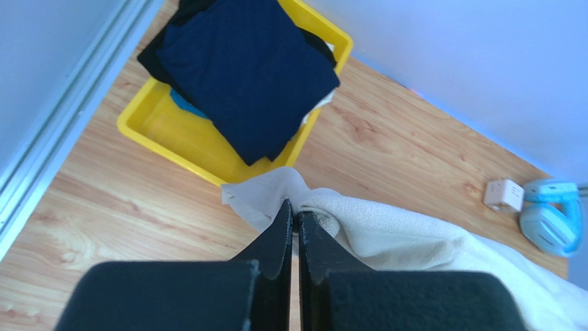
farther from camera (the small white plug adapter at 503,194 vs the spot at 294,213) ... The small white plug adapter at 503,194
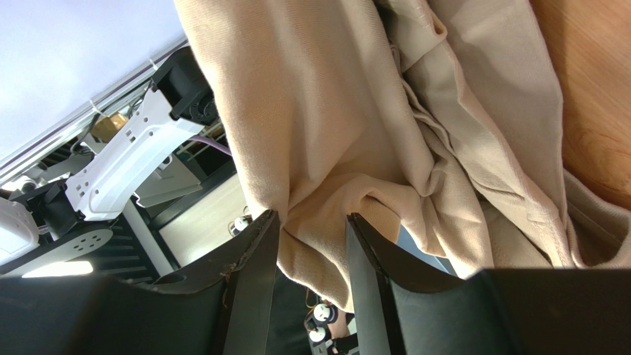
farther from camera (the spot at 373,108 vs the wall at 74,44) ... The wall at 74,44
